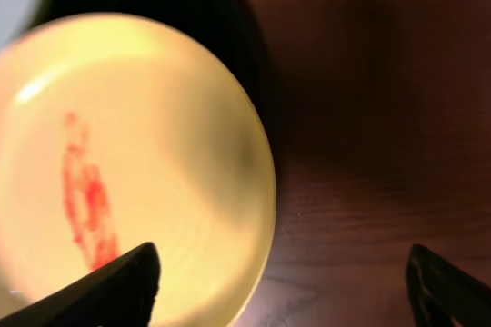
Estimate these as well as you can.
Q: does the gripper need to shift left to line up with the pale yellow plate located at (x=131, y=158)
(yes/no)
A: Yes
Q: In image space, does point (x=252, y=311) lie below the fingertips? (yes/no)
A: Yes
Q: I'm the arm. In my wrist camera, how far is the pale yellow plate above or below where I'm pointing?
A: Up: 0.5 centimeters
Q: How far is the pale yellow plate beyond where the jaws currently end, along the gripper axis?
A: Approximately 7.8 centimeters
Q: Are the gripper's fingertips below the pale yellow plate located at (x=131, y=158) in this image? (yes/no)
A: Yes
